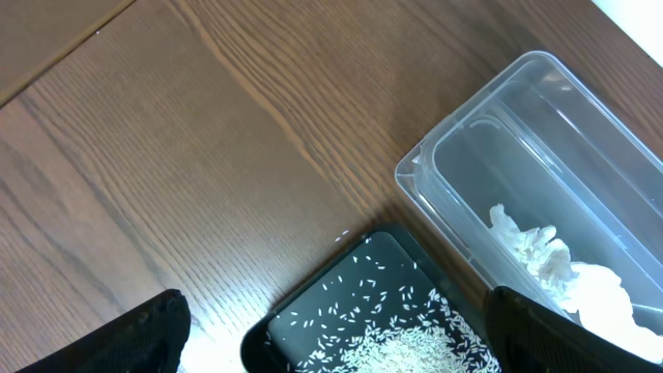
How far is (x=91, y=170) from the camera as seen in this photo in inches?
14.12

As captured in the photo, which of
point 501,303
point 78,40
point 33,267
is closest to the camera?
point 501,303

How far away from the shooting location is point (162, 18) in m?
0.379

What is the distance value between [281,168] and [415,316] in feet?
0.667

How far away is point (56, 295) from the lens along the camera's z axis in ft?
1.124

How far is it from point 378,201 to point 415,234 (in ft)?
0.168

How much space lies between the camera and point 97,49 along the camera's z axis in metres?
0.375

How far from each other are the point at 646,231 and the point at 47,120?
65.0 centimetres

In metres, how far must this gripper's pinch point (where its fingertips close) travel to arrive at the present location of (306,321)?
0.259

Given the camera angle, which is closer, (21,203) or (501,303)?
(501,303)

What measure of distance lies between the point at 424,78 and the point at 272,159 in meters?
0.187

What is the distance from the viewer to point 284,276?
1.126 ft

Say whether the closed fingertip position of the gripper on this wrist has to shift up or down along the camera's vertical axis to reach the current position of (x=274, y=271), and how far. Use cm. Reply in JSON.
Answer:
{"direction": "down", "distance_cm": 5.3}

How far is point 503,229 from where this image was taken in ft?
1.047

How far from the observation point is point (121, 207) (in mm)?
353

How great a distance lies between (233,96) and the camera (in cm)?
36.7

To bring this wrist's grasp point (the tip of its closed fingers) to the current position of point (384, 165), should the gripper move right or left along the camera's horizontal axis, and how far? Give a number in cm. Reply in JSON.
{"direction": "right", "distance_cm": 5.5}

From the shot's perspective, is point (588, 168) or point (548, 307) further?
point (588, 168)

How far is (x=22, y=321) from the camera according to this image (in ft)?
1.114

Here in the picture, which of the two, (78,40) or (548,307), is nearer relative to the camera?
(548,307)

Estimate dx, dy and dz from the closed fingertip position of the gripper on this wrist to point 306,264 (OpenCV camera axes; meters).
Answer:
(-0.027, 0.045, 0.249)

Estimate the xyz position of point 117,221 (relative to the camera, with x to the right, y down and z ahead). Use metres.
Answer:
(-0.228, 0.035, 0.352)

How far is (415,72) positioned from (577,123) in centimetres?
18.2

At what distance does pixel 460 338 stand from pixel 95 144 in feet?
1.417

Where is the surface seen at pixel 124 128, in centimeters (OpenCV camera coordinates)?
(-22.8, -6.4, 36.4)

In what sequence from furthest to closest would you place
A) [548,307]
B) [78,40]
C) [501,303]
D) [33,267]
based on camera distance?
[78,40], [33,267], [548,307], [501,303]

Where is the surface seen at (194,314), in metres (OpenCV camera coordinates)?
(-0.141, 0.129, 0.339)
